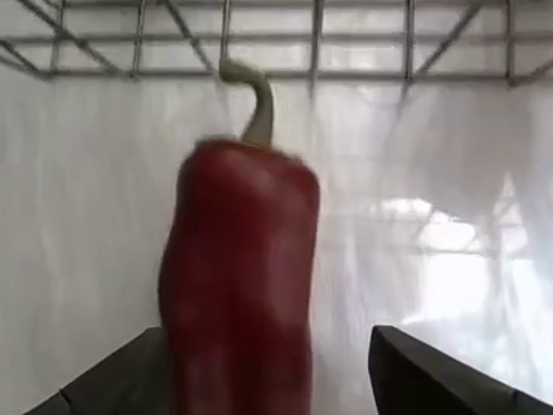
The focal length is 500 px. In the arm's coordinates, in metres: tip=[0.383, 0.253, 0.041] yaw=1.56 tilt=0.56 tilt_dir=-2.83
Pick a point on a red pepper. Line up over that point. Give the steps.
Red pepper: at (237, 264)
Spot straight below the gripper: (271, 349)
Offset right in the picture ≈ -0.006 m
Offset up in the picture ≈ 0.019 m
Picture right, in the arm's axes = (cos(yaw), sin(yaw)) = (cos(1.56), sin(1.56)) = (0.011, 1.000)
Picture up, in the arm's axes = (-sin(yaw), cos(yaw)) = (-1.000, 0.011)
Move = offset right * picture right + offset up * picture up = -0.006 * (0.011, 1.000) + 0.019 * (-1.000, 0.011) = (-0.019, -0.006) m
Goal = tip + move = (0.383, 0.253) + (-0.019, -0.006) = (0.364, 0.247) m
Distance to move = sqrt((-0.019)^2 + (-0.006)^2) = 0.01992 m
Lined up to begin with (within 0.02 m)? 0.01992 < 0.02, so yes
